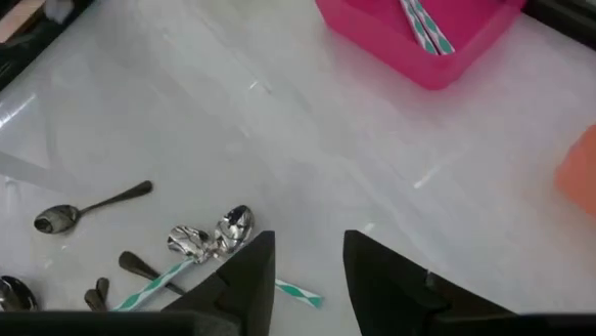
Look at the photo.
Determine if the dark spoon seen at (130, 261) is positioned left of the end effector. Yes.
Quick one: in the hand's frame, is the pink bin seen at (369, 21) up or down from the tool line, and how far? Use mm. 92mm up.
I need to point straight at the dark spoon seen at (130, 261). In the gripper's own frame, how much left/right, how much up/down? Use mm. 182mm left; 161mm down.
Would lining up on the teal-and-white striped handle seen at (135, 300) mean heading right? No.
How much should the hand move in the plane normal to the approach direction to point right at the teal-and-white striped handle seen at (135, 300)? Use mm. 165mm left; 186mm down.
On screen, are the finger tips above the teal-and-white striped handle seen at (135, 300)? Yes.
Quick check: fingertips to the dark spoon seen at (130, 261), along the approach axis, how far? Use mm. 233mm.
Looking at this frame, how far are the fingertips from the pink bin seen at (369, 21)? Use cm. 27.0cm.
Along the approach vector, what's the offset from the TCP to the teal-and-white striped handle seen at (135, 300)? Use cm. 19.5cm.
